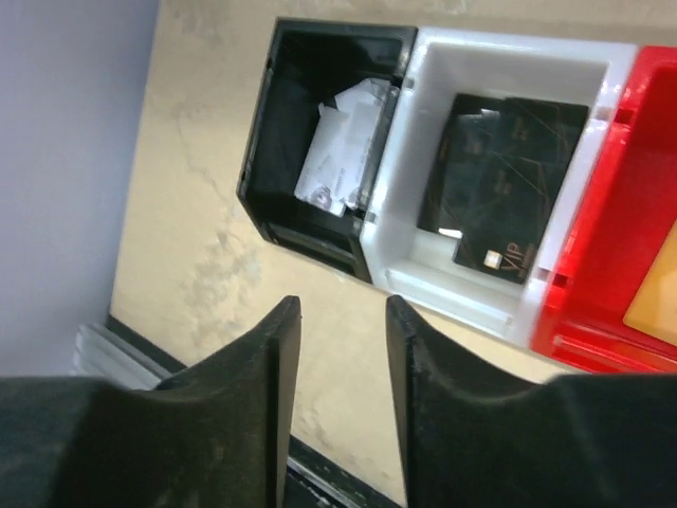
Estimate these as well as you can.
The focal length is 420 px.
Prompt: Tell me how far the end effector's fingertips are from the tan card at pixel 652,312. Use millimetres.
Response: 230 millimetres.

